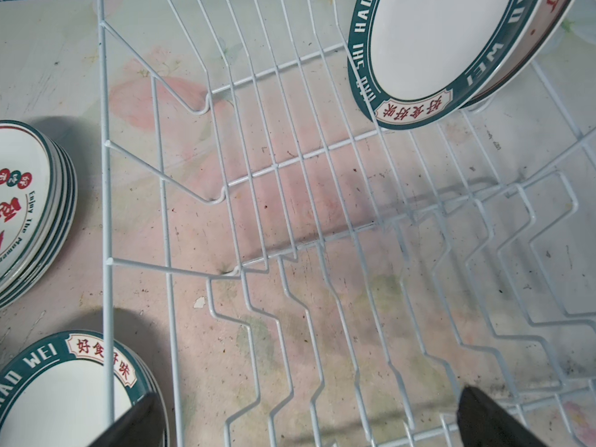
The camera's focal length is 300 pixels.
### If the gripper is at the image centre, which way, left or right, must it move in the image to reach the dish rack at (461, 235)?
right

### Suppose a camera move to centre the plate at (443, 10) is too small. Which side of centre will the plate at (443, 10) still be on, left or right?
right

